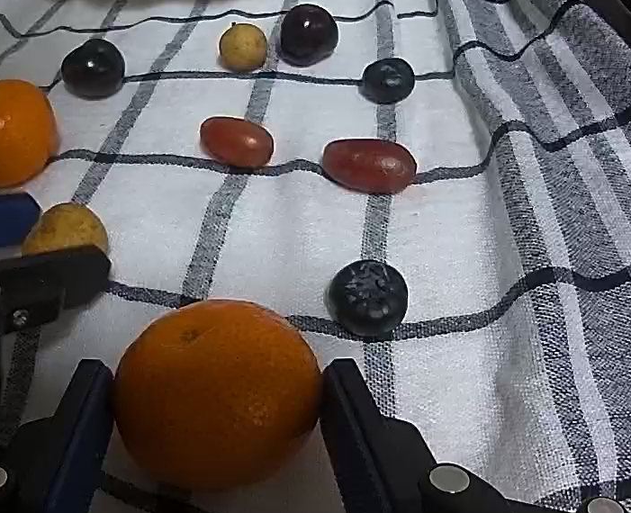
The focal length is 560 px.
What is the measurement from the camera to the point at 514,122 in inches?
7.47

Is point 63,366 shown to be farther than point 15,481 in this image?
Yes

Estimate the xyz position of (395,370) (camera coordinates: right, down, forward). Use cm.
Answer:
(2.2, 3.1, 14.9)

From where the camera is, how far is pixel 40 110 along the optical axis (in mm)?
187

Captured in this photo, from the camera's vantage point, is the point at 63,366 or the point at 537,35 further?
the point at 537,35

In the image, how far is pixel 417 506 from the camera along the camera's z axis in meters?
0.076

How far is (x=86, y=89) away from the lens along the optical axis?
0.737 ft

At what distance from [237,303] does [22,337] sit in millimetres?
78

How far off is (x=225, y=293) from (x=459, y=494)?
10.5cm

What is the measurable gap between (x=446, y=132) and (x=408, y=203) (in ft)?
0.148

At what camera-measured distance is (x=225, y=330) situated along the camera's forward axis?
11.3cm

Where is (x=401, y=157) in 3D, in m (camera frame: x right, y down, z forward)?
(0.029, -0.033, 0.184)

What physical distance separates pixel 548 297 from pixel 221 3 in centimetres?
24.4

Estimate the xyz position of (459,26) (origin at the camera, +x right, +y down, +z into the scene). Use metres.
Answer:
(0.072, -0.106, 0.241)

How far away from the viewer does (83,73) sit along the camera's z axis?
0.220 m

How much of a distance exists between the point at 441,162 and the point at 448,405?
96 millimetres

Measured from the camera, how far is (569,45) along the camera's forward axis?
210 mm

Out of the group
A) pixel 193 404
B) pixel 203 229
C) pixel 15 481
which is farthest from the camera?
pixel 203 229

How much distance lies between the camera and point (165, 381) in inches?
4.13

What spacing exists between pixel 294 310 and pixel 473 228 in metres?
0.067

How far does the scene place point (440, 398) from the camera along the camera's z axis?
0.143 metres

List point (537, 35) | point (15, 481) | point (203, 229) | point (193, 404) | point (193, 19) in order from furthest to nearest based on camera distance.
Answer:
point (193, 19) > point (537, 35) > point (203, 229) > point (193, 404) > point (15, 481)
